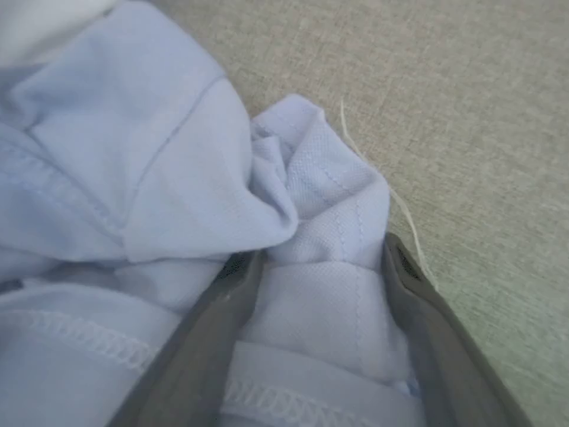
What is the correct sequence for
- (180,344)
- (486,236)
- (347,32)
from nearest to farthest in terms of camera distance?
(180,344), (486,236), (347,32)

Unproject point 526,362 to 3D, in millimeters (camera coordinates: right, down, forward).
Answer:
(72, 45, 79)

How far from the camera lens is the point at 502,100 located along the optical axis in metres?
0.092

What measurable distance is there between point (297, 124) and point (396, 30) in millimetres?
53

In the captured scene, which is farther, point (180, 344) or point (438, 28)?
point (438, 28)

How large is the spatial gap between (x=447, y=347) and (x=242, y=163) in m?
0.069

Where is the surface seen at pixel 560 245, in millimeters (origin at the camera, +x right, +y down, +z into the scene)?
(86, 10, 82)

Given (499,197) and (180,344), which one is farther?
(499,197)

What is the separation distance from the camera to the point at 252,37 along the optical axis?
116 millimetres

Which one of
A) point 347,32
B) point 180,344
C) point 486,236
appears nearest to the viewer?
point 180,344

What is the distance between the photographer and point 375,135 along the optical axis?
99mm

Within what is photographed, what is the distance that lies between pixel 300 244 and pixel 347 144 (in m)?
0.039

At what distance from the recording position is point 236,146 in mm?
82

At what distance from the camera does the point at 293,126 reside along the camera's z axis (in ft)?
0.332

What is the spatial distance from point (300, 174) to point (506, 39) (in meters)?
0.090

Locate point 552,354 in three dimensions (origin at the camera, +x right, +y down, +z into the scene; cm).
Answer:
(8.0, 4.2, 7.8)

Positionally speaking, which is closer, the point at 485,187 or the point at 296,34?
the point at 485,187

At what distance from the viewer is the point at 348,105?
0.338 feet

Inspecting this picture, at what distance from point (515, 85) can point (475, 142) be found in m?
0.026

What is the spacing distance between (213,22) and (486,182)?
122mm

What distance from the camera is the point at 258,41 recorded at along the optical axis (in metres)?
0.115

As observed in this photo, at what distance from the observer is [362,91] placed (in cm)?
10.3

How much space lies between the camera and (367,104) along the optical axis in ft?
0.333
